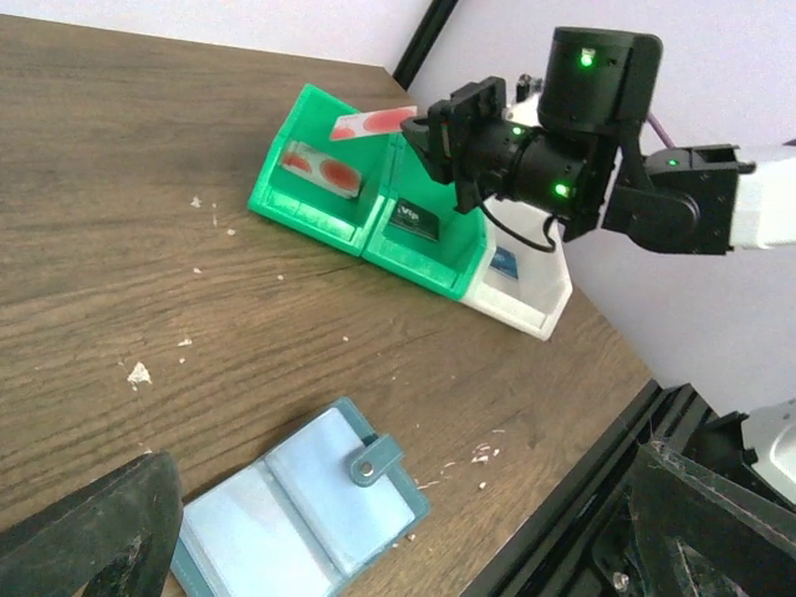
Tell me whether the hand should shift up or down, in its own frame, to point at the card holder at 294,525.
Down.

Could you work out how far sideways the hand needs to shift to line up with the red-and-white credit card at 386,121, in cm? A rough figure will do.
2 cm left.

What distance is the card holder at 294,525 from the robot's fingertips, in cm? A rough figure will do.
Approximately 26 cm.

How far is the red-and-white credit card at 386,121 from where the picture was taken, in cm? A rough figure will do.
Approximately 49 cm.

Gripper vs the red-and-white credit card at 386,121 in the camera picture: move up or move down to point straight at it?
Up.

